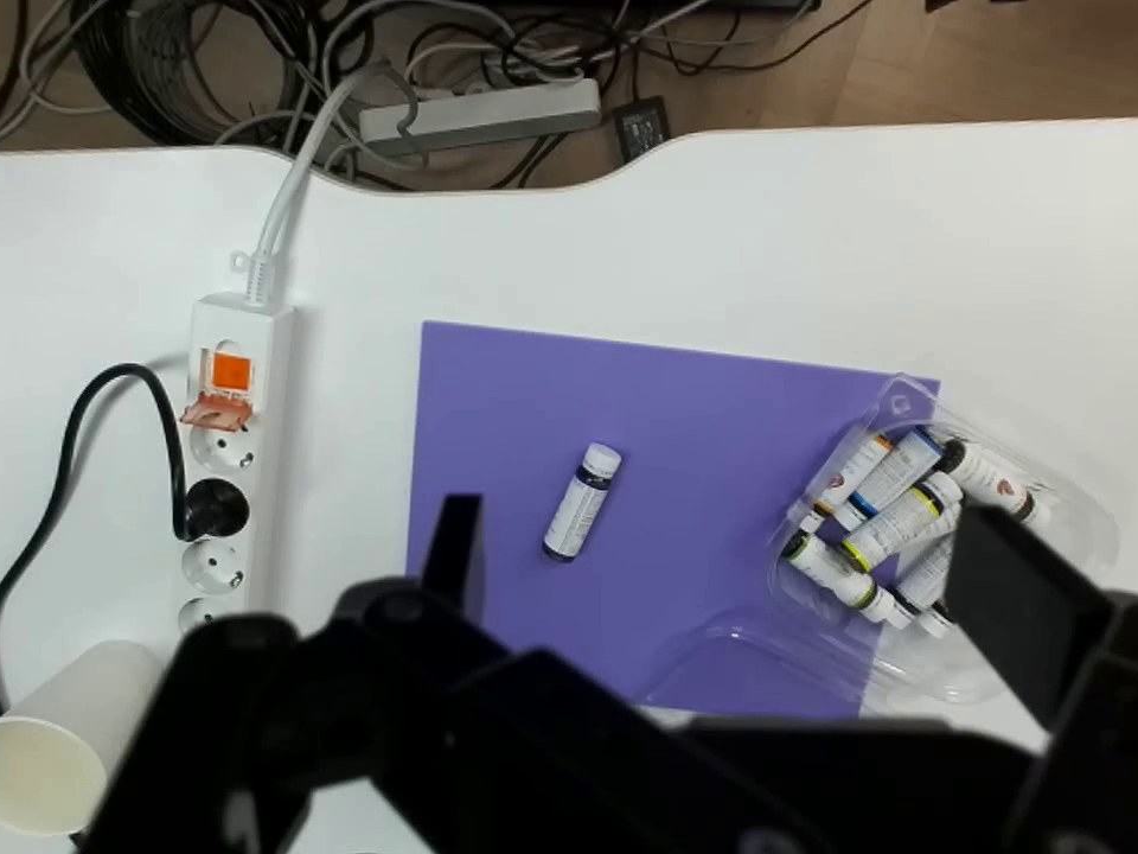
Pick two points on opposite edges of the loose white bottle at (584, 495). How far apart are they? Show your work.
Real size ≈ 8.1 cm
Edge pixels: (554, 558), (609, 447)
Apparent size = √((609 - 554)² + (558 - 447)²) = 124 px
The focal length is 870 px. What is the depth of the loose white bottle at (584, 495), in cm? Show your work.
Depth = focal length · real size / apparent size = 870 · 8.1 / 124 = 56.8 cm
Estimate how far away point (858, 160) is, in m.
0.51
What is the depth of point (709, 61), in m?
1.29
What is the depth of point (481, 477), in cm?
56.5
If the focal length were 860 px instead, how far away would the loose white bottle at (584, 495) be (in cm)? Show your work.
Depth = focal length · real size / apparent size = 860 · 8.1 / 124 = 56.2 cm
